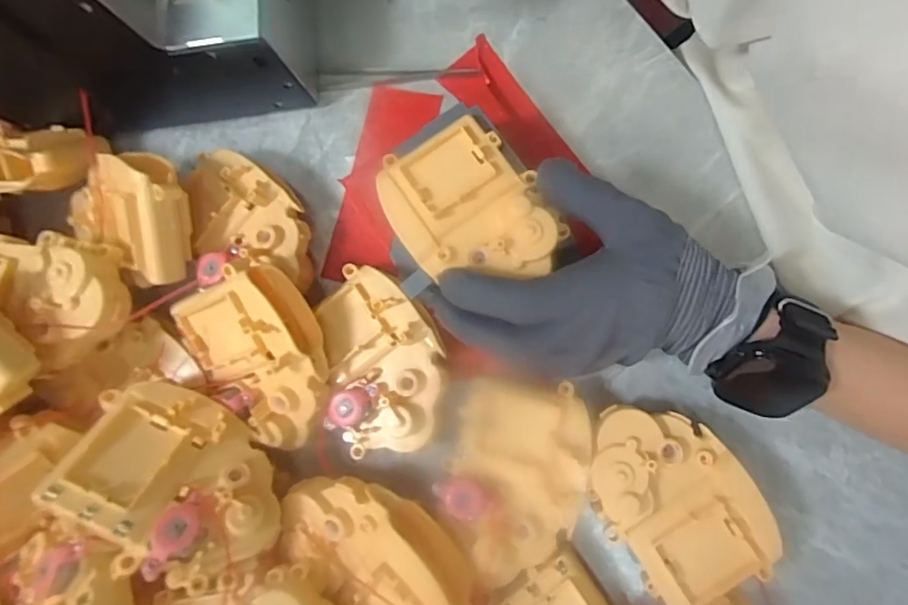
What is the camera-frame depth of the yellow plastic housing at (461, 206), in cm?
27.7
